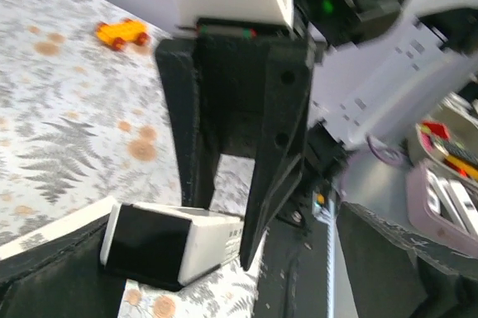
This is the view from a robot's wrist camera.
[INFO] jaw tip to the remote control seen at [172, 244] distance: 5.3cm
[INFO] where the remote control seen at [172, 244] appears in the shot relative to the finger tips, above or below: below
